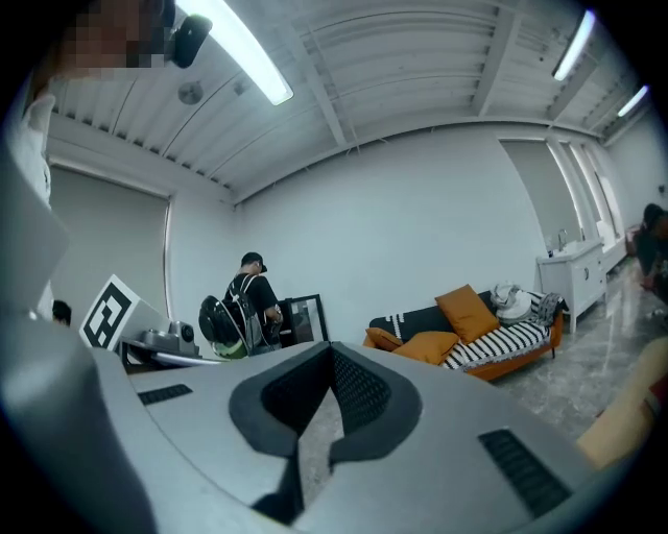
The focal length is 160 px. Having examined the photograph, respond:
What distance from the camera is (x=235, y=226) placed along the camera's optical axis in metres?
2.208

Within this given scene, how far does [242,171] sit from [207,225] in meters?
0.886

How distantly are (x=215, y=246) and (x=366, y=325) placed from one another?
2160 millimetres

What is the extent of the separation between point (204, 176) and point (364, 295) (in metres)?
2.601

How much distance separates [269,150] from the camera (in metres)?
1.625

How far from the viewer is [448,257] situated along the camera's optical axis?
136.4 cm

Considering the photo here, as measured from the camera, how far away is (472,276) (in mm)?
1267

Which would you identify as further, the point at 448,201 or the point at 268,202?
the point at 268,202

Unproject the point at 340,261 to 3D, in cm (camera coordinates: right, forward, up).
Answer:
(7.4, 172.2, 3.6)

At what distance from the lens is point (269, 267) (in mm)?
2031

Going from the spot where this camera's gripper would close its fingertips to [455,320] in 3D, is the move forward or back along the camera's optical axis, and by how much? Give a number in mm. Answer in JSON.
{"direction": "forward", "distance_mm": 985}

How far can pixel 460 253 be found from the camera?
1.321m

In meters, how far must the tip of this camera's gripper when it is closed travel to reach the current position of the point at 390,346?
1.362

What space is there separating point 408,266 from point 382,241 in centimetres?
36.9

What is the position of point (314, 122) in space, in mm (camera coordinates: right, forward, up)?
(-211, 1375, 1557)

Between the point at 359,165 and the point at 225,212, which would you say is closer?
the point at 359,165

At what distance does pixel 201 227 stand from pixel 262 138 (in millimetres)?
1329

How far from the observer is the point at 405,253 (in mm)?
1508

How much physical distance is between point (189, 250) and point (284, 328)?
1.441 metres

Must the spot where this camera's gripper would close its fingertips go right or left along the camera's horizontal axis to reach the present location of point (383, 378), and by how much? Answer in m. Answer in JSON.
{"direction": "right", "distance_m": 0.028}

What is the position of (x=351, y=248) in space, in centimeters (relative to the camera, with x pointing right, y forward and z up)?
(18.6, 169.5, 17.2)

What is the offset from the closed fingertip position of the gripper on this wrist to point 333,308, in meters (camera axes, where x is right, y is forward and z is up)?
(0.001, 1.608, -0.433)

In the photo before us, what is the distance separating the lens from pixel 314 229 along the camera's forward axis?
6.078 ft

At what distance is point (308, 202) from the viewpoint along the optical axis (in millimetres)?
1909

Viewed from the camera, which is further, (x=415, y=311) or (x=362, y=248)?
(x=362, y=248)
